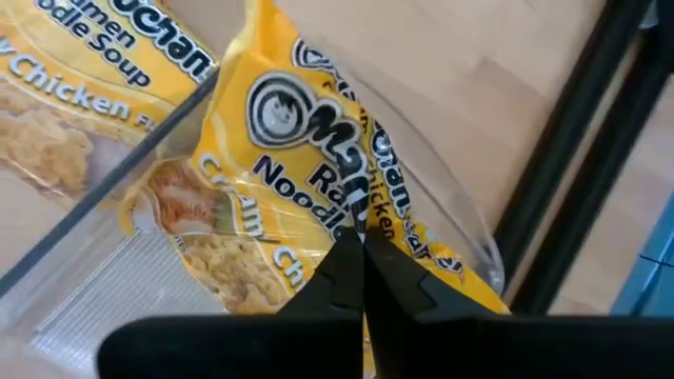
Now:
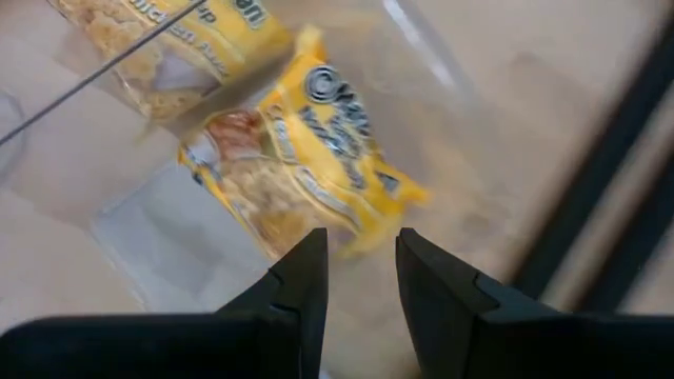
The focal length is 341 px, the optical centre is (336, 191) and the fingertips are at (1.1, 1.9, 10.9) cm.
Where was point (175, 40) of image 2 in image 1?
[103, 120]
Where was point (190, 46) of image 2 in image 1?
[124, 124]
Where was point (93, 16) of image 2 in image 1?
out of view
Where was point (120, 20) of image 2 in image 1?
[18, 111]
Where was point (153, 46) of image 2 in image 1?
[76, 135]
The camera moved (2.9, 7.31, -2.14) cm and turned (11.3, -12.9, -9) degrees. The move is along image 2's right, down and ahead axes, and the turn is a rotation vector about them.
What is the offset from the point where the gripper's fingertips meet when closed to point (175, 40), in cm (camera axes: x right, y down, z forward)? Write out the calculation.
Same point in image 1: (103, 120)
Lens distortion: small
Corrected for the turn = (103, 120) rotated by (-11.3, 12.9, 9) degrees = (213, 167)
Parallax in y = 167 - 40 = 127 px
Pixels from centre = 167 - 191 = -24 px
Depth = (focal length * move down - pixels from centre * move ahead) / parallax = (341 * 7.31 - (-24) * (-2.14)) / 127 = (2492.71 - 51.36) / 127 = 2441.35 / 127 = 19.2 cm
Right of the camera ≈ -9.2 cm
Down from the camera ≈ -8.6 cm
From the fingertips = (right, down, depth) - fingertips = (-9.2, -8.6, 19.2) - (1.1, 1.9, 10.9) = (-10.3, -10.5, 8.3) cm
Between the fingers? no
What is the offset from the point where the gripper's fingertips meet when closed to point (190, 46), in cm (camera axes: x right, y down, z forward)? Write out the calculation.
Same point in image 1: (124, 124)
Lens distortion: small
Corrected for the turn = (124, 124) rotated by (-11.3, 12.9, 9) degrees = (229, 173)
Parallax in y = 173 - 46 = 127 px
Pixels from centre = 173 - 191 = -18 px
Depth = (focal length * move down - pixels from centre * move ahead) / parallax = (341 * 7.31 - (-18) * (-2.14)) / 127 = (2492.71 - 38.52) / 127 = 2454.19 / 127 = 19.3 cm
Right of the camera = (x - centre x) * depth / focal length = (190 - 336) * 19.3 / 341 = -8.3 cm
Down from the camera = (y - centre y) * depth / focal length = (46 - 191) * 19.3 / 341 = -8.2 cm
From the fingertips = (right, down, depth) - fingertips = (-8.3, -8.2, 19.3) - (1.1, 1.9, 10.9) = (-9.4, -10.1, 8.4) cm
Between the fingers? no
